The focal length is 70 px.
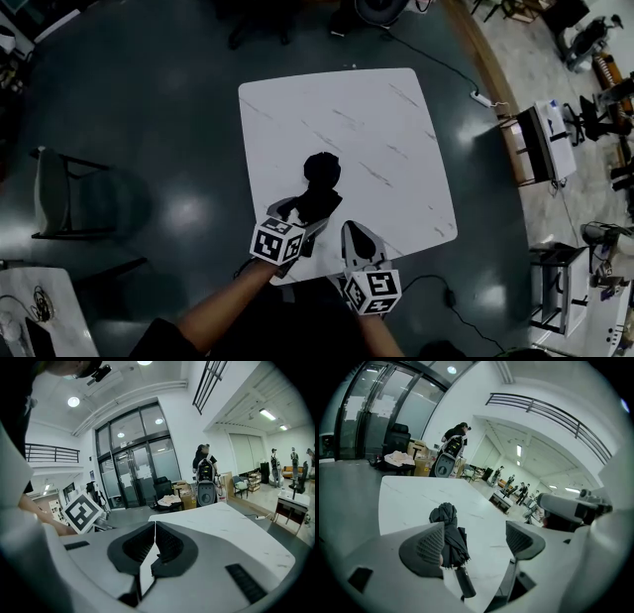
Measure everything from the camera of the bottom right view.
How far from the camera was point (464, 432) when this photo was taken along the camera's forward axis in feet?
4.110

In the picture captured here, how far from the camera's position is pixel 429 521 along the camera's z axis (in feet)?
0.813

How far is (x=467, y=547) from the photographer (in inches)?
9.27
